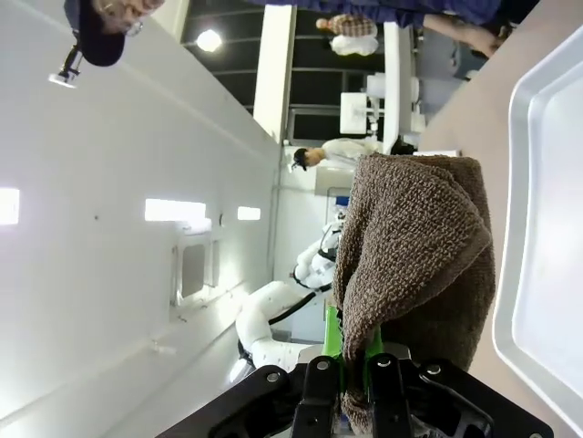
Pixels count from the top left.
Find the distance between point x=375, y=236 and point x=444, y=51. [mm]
3528

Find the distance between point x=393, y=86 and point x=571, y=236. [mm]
1828

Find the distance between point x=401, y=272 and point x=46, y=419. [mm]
2238

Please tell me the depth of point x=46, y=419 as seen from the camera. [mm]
1365

